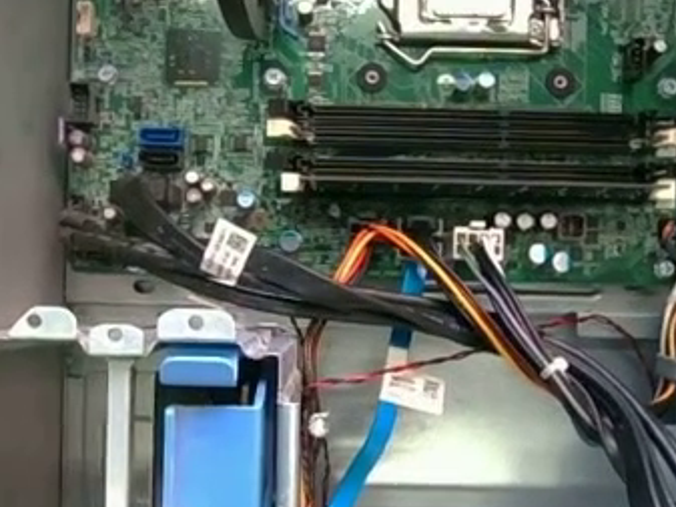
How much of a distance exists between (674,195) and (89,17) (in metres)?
0.234

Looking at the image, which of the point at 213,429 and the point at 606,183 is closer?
the point at 213,429

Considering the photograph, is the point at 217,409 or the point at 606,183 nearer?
the point at 217,409

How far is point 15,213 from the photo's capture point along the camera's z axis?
0.883ft

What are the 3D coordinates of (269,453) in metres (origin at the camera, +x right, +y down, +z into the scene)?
(-0.016, 0.047, 0.183)

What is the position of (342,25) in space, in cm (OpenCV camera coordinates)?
(0.1, -9.0, 32.1)

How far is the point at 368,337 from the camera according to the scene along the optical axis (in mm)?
317

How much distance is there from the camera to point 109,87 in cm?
31.7

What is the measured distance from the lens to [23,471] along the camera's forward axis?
10.97 inches

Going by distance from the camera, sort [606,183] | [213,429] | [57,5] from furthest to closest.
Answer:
[57,5] → [606,183] → [213,429]

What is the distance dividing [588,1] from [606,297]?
0.119 metres

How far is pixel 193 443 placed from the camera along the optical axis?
0.174m

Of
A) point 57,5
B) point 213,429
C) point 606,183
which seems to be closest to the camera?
point 213,429

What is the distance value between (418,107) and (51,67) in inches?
5.56

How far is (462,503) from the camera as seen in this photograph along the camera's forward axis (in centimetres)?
32.9

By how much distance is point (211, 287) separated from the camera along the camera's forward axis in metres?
0.256

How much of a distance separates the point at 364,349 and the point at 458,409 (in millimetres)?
50

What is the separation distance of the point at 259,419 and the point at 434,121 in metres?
0.170

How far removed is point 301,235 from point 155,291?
0.215ft

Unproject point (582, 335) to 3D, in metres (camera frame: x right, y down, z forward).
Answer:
(0.099, 0.034, 0.322)

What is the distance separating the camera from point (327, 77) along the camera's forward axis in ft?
1.049

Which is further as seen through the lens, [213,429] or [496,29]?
[496,29]

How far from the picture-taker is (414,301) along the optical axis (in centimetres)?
26.8
